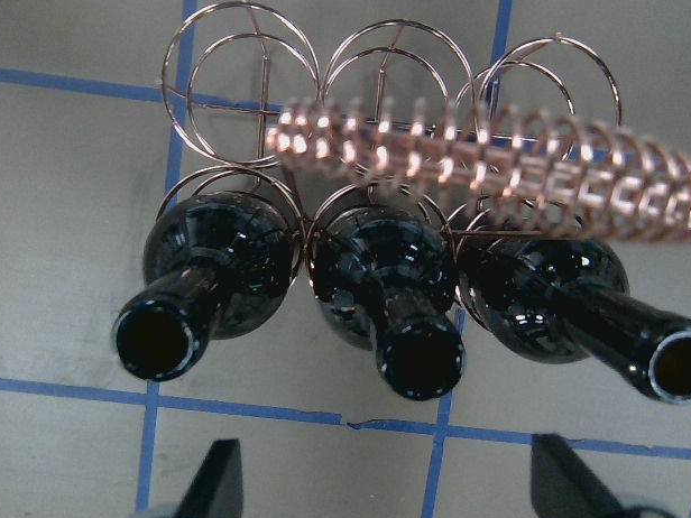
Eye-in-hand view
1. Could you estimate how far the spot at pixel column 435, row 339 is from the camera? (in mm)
162 millimetres
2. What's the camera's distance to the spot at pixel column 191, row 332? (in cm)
15.6 centimetres
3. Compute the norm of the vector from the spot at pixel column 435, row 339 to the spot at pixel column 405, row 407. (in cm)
28.3 centimetres
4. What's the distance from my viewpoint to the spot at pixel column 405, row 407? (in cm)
42.8 centimetres
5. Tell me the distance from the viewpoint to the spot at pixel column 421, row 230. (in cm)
24.6 centimetres
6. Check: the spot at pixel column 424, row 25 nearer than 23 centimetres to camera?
no
